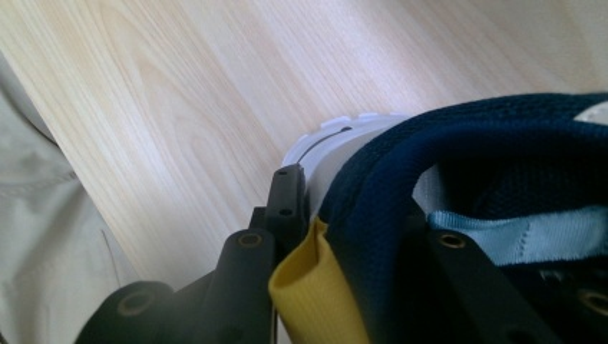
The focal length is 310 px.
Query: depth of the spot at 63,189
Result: 0.299 m or so.
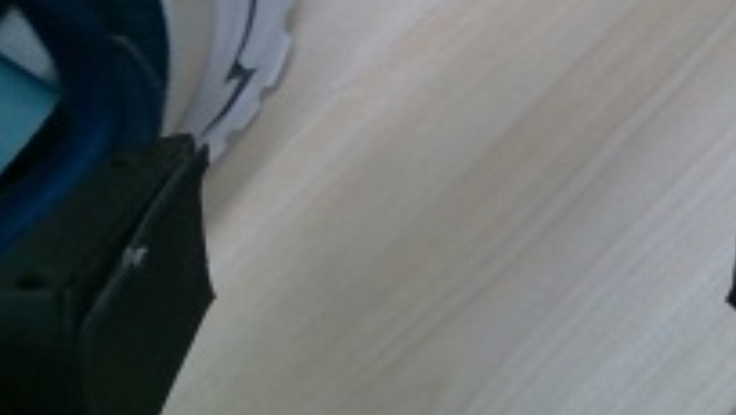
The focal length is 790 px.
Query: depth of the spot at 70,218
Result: 0.080 m or so.
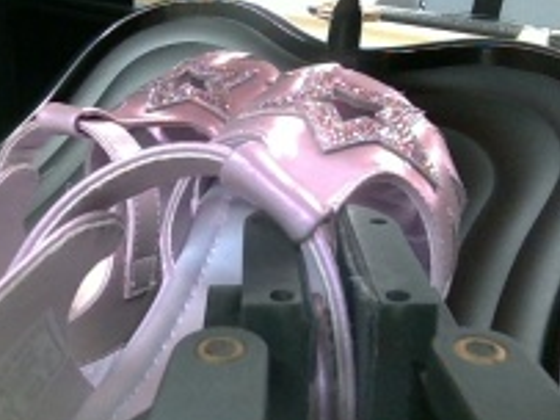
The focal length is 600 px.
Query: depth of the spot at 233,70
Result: 0.238 m or so.
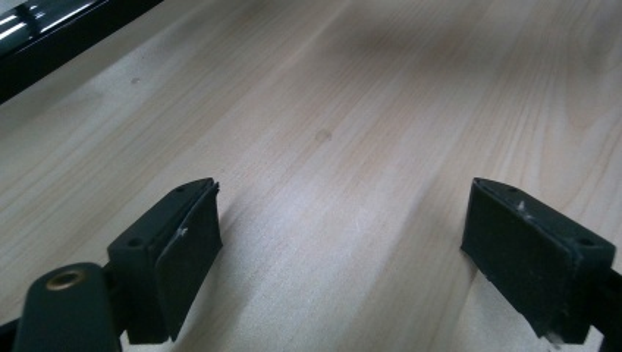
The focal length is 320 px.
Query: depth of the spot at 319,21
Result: 0.154 m or so.
